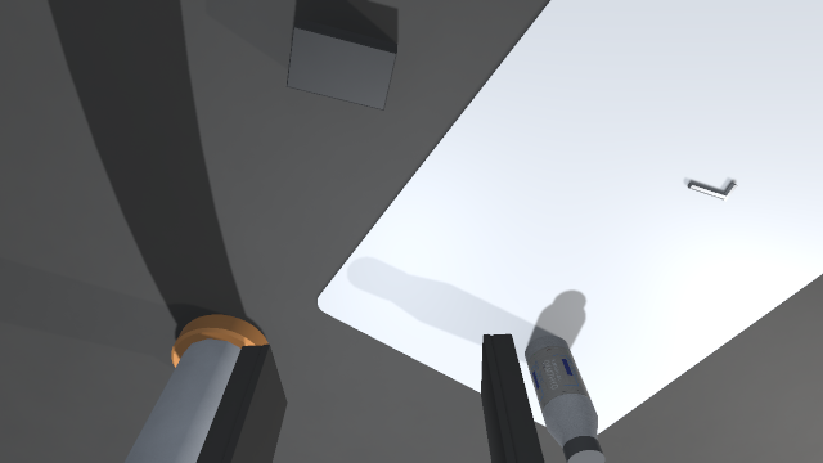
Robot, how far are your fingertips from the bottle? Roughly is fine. Around 0.36 m.
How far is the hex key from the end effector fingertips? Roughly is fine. Around 0.40 m.
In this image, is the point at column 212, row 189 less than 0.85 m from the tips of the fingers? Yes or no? Yes.
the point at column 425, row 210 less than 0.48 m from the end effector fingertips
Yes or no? Yes.
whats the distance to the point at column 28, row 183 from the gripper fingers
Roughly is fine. Around 0.43 m.
